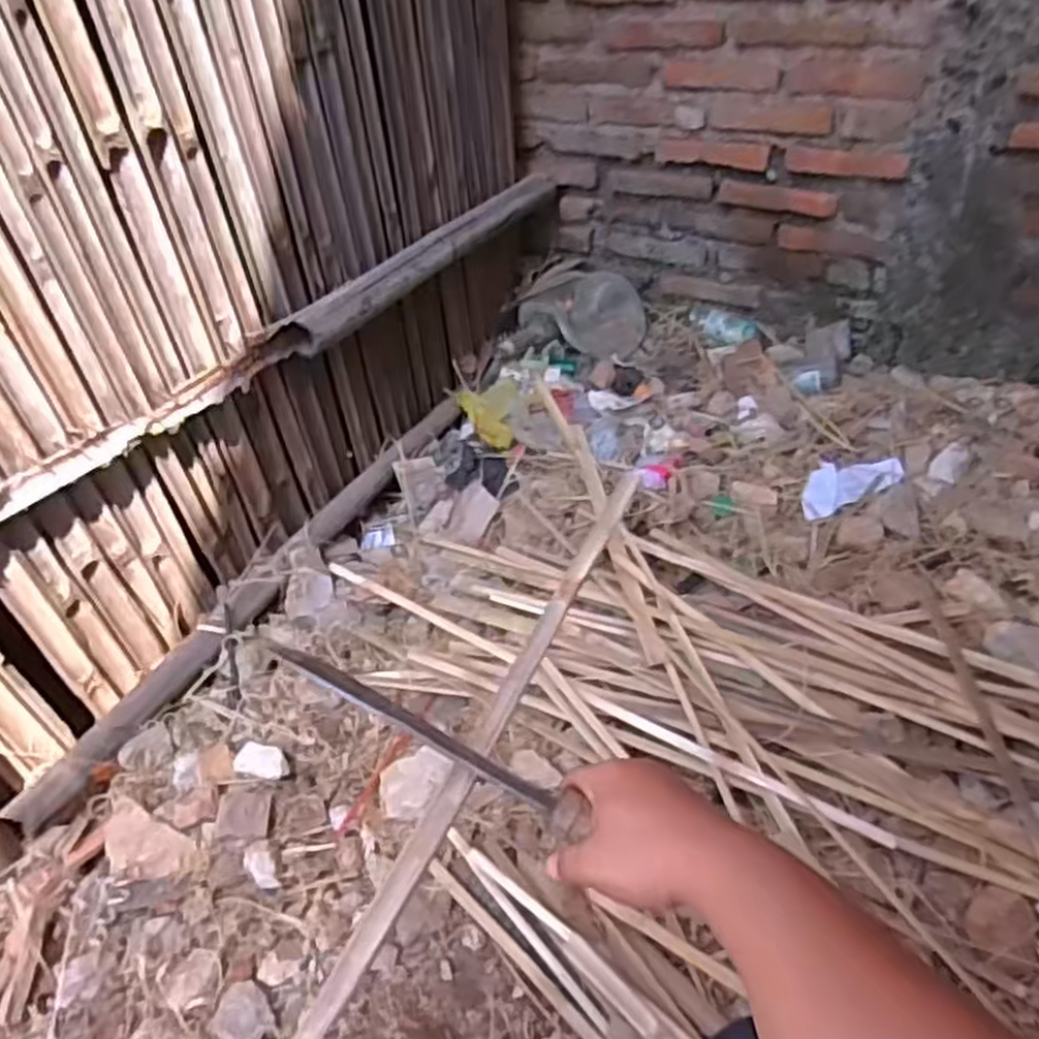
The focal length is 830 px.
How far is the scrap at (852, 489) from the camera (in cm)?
131.2
